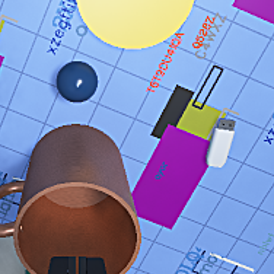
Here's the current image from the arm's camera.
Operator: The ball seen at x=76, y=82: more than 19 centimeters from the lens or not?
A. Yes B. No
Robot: A.
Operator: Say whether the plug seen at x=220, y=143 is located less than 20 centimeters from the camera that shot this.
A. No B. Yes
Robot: A.
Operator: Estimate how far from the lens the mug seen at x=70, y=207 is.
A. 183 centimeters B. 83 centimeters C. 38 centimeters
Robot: C.
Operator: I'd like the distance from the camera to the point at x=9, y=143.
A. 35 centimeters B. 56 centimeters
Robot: A.
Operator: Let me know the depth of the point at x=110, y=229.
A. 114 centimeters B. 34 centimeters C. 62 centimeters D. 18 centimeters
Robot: B.
